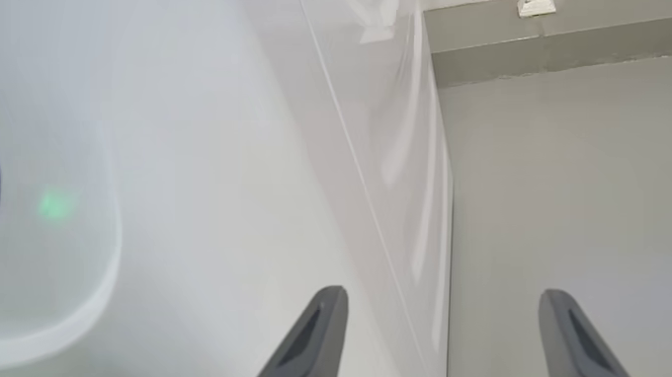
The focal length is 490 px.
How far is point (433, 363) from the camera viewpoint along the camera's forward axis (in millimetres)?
373

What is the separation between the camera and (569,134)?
65.9cm

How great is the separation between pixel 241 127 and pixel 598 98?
2.296ft

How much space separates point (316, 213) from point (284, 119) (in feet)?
0.143

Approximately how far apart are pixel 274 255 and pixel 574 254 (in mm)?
405

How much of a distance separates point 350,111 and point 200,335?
0.148 m

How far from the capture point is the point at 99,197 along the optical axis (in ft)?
0.780

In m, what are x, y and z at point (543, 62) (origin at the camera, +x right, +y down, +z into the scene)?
(0.354, -0.218, 0.790)

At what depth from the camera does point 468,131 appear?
29.30 inches

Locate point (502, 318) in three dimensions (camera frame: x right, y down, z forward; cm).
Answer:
(17.2, 13.5, 47.0)

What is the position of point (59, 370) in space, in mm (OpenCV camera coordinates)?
(-174, 117, 331)

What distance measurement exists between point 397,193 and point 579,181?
0.390 metres

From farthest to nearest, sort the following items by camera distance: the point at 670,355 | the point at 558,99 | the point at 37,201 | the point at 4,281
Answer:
the point at 558,99 → the point at 670,355 → the point at 4,281 → the point at 37,201

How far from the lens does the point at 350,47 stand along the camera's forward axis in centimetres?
24.3

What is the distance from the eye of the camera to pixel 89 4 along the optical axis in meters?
0.164

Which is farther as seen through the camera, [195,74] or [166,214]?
[166,214]

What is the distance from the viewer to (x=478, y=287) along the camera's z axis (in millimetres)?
510

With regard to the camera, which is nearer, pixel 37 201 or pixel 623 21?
pixel 37 201

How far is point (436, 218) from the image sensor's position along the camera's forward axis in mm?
464

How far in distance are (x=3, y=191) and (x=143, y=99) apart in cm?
12.6

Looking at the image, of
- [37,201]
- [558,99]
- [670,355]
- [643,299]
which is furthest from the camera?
[558,99]

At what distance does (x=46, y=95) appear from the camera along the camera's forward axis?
213 mm
